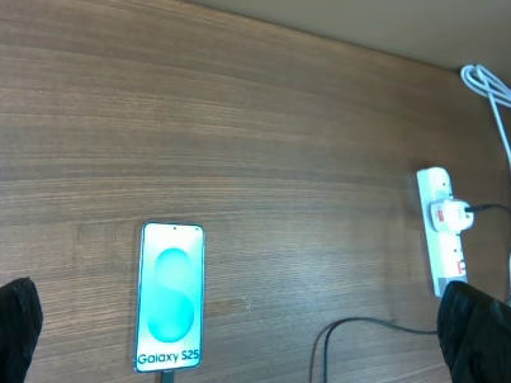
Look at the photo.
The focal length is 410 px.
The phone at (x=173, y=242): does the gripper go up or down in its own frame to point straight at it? Down.
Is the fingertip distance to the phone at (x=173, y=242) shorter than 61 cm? Yes.
